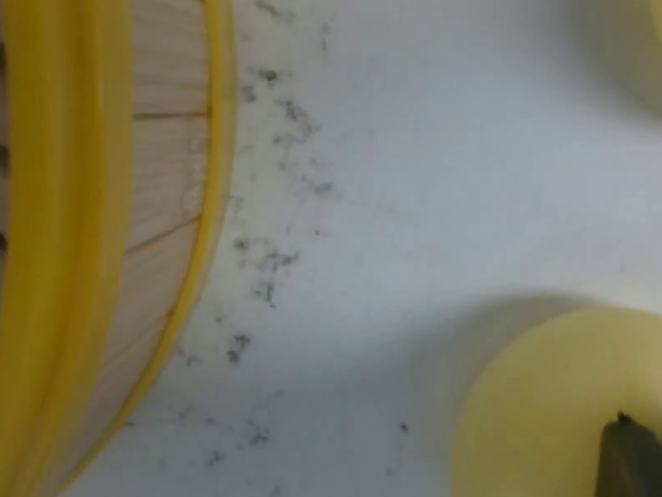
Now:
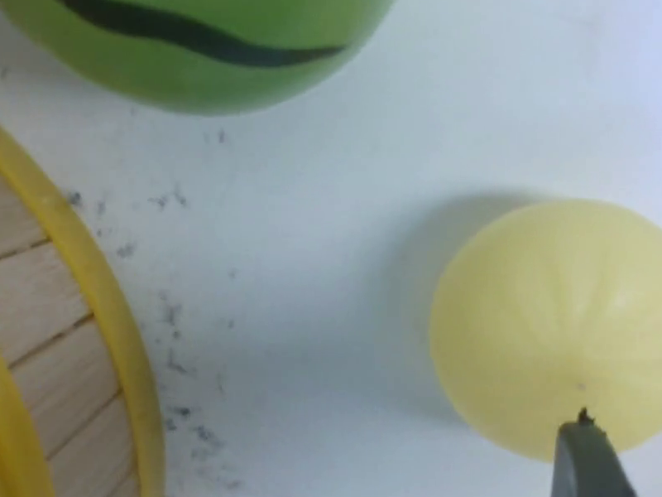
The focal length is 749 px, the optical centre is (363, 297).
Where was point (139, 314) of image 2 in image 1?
out of view
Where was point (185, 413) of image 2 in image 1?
[272, 74]
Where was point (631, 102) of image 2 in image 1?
out of view
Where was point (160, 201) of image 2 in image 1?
out of view
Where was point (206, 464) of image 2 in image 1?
[291, 152]
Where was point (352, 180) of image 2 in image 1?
out of view
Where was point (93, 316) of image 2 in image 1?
out of view
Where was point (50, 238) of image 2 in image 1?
out of view
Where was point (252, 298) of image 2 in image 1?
out of view
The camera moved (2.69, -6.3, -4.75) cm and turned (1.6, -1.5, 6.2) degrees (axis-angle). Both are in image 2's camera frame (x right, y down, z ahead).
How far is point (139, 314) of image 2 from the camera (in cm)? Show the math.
Match in image 1: out of view, so can't triangulate
Estimated depth: about 18.0 cm
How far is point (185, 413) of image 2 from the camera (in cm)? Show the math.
Match in image 1: (272, 74)
Lens distortion: small
With the camera's turn undone = (272, 74) rotated by (-1.6, 1.5, -6.2) degrees = (270, 107)
Shift in y = 107 - 413 = -306 px
Pixels from centre = 107 - 297 = -190 px
Depth = (focal length * move down - pixels from centre * move ahead) / shift = (749 * (-6.3) - (-190) * (-4.75)) / (-306) = (-4718.7 - 902.5) / (-306) = -5621.2 / (-306) = 18.4 cm
